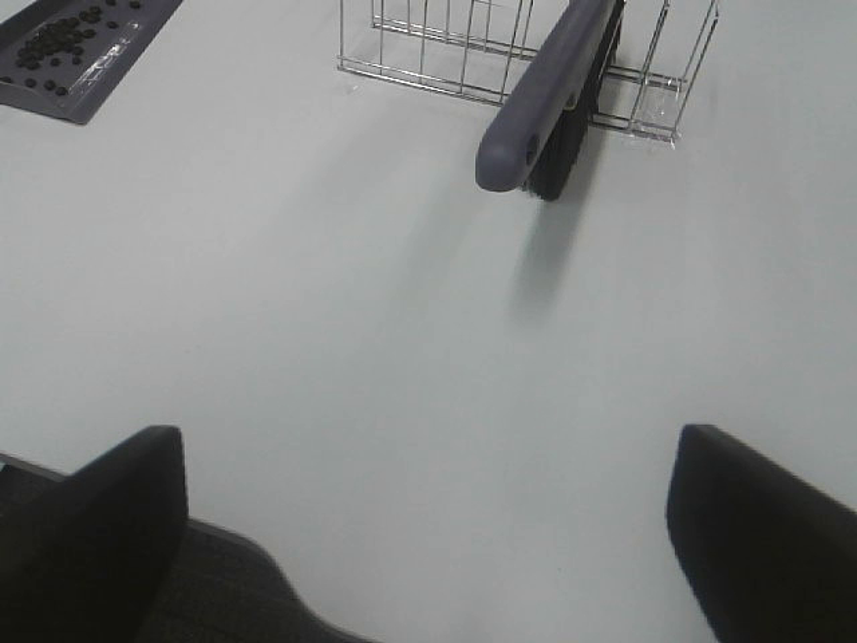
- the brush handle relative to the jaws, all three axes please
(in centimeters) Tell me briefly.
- The fingertips need to go 7 cm right, 5 cm up and 28 cm forward.
